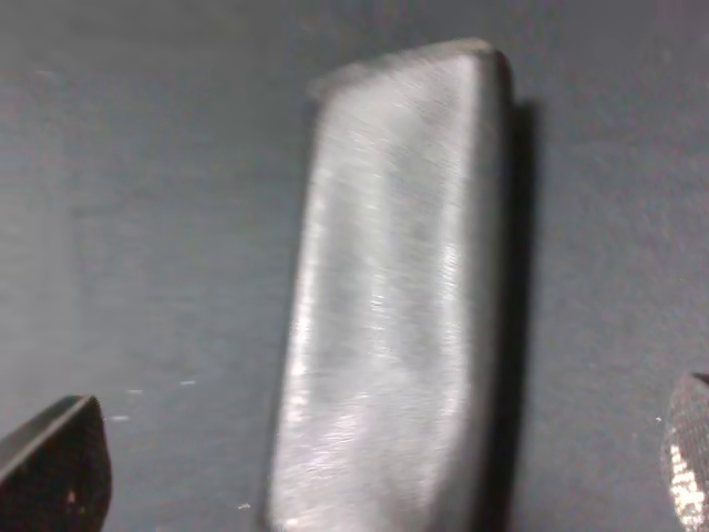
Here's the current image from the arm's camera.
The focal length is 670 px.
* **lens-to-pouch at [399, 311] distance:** 0.215 m
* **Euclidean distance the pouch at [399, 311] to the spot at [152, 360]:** 0.112 m
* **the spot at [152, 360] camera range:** 0.270 m
